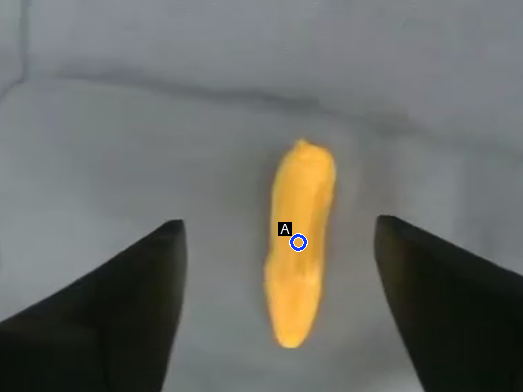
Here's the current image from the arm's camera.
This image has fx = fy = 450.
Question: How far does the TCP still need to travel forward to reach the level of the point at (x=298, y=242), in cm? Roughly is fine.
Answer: 1

